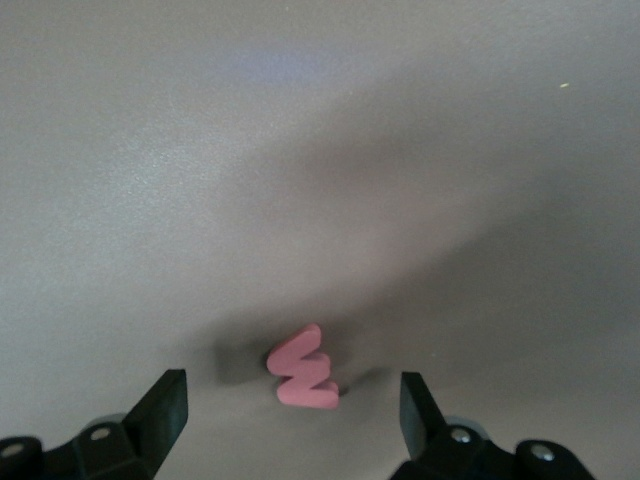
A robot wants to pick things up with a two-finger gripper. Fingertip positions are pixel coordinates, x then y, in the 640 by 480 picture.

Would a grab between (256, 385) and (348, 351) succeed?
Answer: Yes

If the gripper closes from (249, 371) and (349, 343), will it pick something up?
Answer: Yes

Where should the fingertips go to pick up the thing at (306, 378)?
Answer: [[248, 378], [356, 357]]

